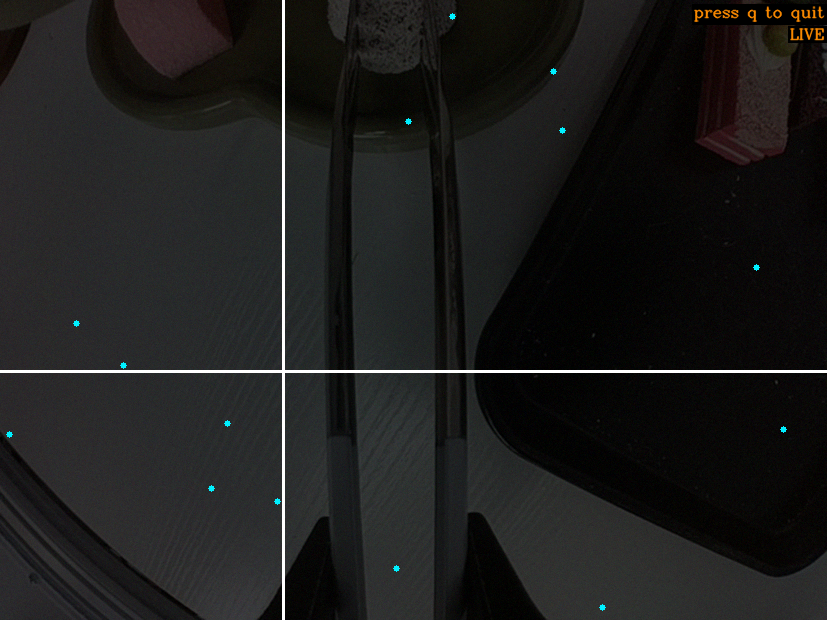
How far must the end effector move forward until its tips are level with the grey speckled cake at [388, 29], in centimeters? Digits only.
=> 10.0
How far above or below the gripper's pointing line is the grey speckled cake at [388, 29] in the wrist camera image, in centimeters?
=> 11.6 up
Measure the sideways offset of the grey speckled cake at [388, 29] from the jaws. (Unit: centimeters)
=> 0.4 left
